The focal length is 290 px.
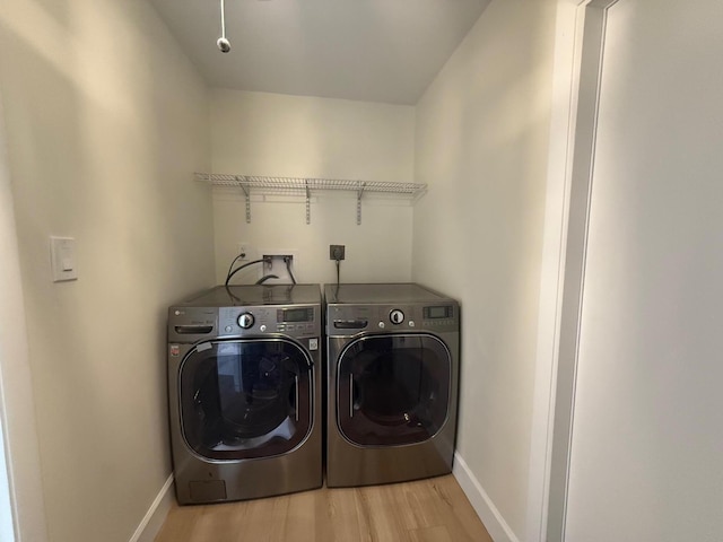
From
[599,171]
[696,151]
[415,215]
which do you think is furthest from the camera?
[415,215]

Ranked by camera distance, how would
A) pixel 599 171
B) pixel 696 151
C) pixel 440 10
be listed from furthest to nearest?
pixel 440 10
pixel 599 171
pixel 696 151

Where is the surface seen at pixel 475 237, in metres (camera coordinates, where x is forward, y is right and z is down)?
(1.32, 0.52, -0.15)

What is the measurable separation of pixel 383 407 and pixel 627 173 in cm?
129

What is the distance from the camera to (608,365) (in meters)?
0.81

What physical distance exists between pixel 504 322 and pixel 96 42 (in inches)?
66.2

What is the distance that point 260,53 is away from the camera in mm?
1544

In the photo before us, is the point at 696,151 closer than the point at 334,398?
Yes

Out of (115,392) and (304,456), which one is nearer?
(115,392)

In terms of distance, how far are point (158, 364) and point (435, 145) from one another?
186cm

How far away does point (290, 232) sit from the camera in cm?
204

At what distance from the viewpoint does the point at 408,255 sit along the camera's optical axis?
222 cm

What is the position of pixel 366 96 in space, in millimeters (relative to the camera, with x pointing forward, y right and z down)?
(1992, 35, -1207)

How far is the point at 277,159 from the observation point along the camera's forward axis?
1.98 meters

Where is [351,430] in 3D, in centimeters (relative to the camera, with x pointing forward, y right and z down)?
(138, -5, 77)

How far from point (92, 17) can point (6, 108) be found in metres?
0.50

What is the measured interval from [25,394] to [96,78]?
925mm

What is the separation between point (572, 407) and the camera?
0.92 meters

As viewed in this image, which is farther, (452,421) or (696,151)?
(452,421)

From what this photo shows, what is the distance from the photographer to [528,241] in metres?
1.00

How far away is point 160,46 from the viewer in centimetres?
129

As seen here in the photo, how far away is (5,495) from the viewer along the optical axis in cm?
62

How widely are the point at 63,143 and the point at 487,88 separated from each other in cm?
149
